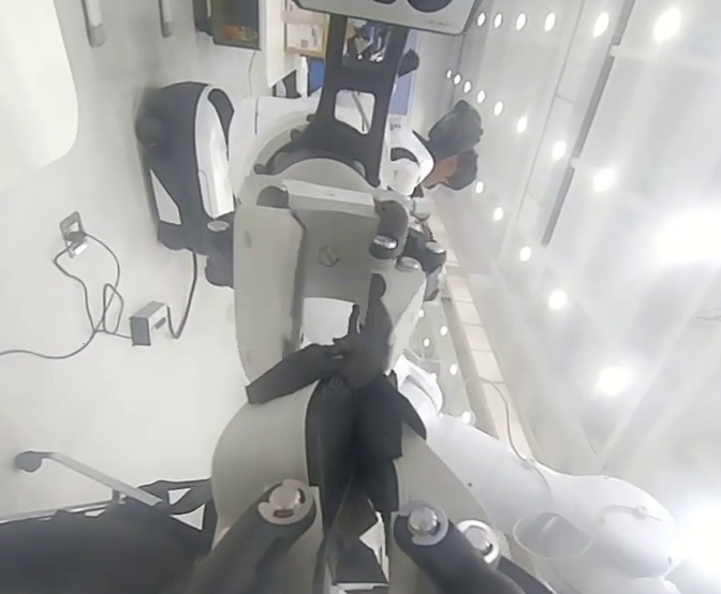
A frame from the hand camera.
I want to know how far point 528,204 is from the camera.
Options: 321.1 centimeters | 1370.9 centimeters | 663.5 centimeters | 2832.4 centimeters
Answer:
663.5 centimeters
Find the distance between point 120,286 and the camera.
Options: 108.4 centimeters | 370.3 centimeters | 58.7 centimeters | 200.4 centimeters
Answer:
200.4 centimeters
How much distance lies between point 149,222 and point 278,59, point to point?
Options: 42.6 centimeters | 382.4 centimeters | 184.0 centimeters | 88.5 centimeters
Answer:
88.5 centimeters
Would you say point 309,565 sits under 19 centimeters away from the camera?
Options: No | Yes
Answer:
Yes
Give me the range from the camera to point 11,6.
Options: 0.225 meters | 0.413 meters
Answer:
0.413 meters
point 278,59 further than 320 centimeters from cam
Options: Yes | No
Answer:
No
